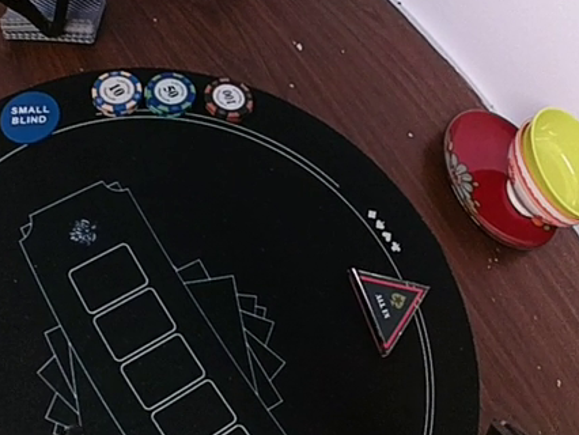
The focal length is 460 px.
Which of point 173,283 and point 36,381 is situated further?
point 173,283

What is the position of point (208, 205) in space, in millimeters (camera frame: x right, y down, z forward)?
(-58, -8, 330)

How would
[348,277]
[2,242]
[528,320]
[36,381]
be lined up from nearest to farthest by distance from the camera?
[36,381]
[2,242]
[348,277]
[528,320]

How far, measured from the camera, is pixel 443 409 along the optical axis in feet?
1.047

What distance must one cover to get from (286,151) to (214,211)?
8.3cm

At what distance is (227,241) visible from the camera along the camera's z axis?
0.323 meters

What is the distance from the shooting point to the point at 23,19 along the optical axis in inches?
12.78

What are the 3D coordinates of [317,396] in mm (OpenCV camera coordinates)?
(19, 121, 296)

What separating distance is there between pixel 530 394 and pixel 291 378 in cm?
22.6

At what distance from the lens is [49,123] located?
31.2 cm

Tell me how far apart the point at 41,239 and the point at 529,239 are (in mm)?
412

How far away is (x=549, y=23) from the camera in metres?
0.408

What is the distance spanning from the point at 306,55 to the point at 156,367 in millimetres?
315

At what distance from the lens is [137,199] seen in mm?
315

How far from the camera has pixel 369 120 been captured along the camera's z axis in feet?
1.375

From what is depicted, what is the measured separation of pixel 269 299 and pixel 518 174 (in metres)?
0.248

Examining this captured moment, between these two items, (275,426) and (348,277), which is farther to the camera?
(348,277)

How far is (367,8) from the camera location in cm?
49.8

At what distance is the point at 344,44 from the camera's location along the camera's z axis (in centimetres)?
45.6

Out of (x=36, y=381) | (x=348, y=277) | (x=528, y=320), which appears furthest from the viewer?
(x=528, y=320)

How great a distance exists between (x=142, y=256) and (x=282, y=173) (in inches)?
5.02

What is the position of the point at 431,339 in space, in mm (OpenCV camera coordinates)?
(111, 95, 341)
